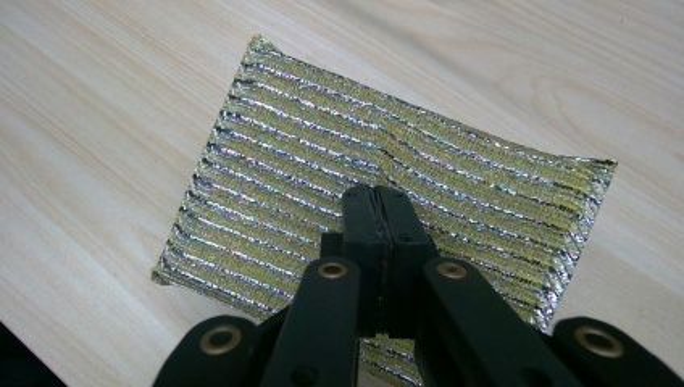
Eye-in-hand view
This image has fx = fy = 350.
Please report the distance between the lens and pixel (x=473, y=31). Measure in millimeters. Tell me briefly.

In camera coordinates, pixel (x=473, y=31) has a depth of 207 millimeters.

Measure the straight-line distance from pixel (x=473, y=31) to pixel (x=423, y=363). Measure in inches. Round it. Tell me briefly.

The estimated distance from pixel (x=423, y=363) to pixel (x=473, y=31) is 8 inches.

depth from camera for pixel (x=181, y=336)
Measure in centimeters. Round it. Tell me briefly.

In camera coordinates, pixel (x=181, y=336) has a depth of 15 centimeters.

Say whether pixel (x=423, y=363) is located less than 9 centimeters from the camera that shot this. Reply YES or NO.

YES

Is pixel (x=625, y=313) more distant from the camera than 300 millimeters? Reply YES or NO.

NO

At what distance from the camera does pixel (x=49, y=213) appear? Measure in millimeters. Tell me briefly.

Relative to the camera, pixel (x=49, y=213) sits at a depth of 171 millimeters.

